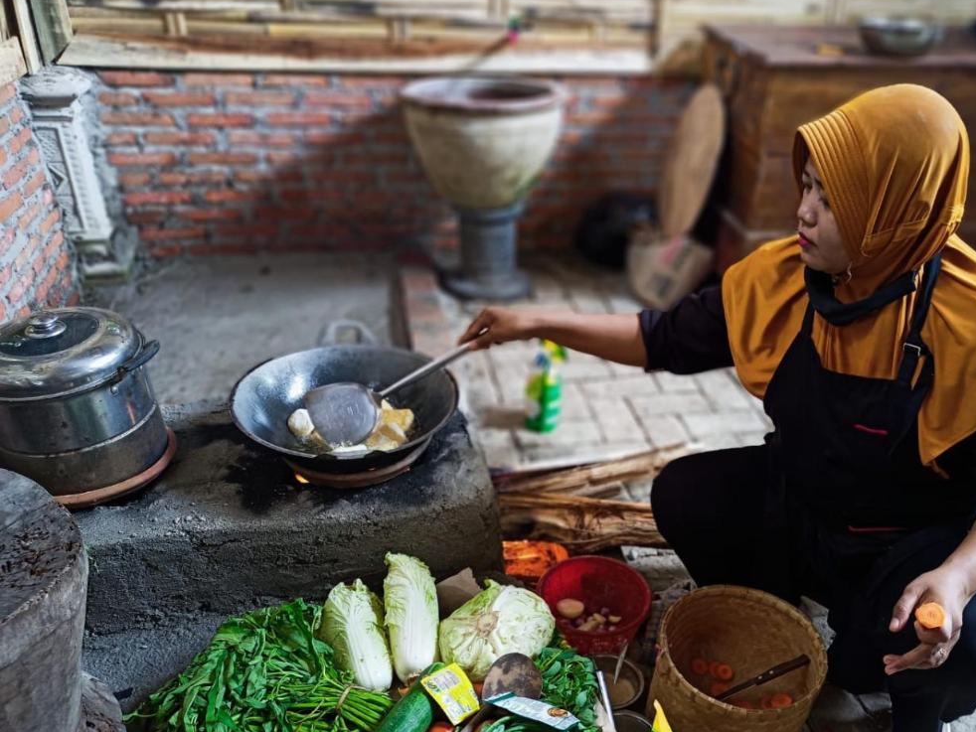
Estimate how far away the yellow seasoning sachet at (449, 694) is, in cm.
227.0
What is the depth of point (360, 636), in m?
2.45
